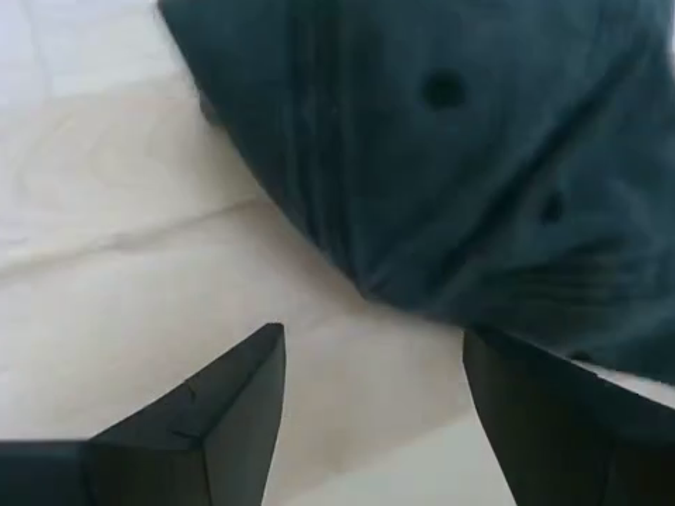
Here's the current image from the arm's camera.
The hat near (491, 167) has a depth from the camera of 4.8 inches.
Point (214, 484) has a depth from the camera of 2.4 inches.
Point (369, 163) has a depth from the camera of 4.6 inches.
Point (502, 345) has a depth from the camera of 3.6 inches.
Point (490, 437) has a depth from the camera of 3.6 inches.
